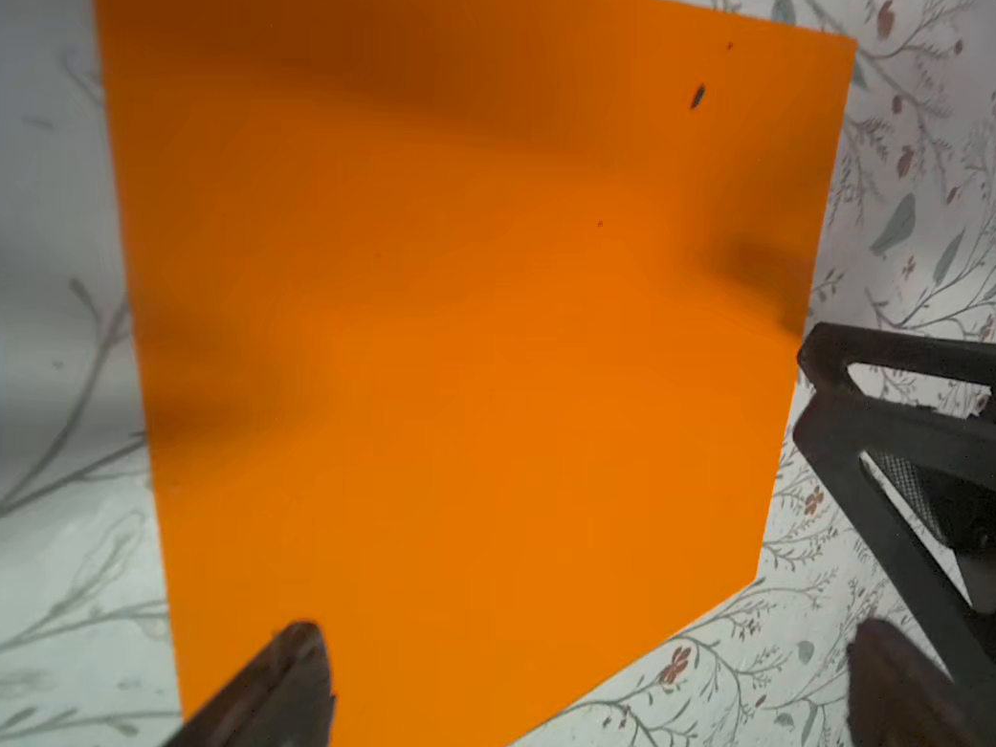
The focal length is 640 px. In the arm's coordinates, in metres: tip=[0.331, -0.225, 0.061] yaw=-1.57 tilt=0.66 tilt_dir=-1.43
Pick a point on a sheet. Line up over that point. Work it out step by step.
Sheet: at (464, 318)
Spot straight below the gripper: (409, 447)
Error right in the image: about 0.015 m
Error up in the image: about 0.025 m
Image right, in the arm's axes = (cos(yaw), sin(yaw)) = (cos(-1.57), sin(-1.57)) = (0.001, -1.000)
Image up, in the arm's axes = (-sin(yaw), cos(yaw)) = (1.000, 0.001)
Move = error right * image right + error up * image up = 0.015 * (0.001, -1.000) + 0.025 * (1.000, 0.001) = (0.025, -0.015) m
New position = tip + move = (0.331, -0.225) + (0.025, -0.015) = (0.356, -0.240) m
Length of the move = sqrt(0.025^2 + (-0.015)^2) = 0.029 m
Lined up before moving (within 0.02 m)? 0.029 >= 0.02, so no
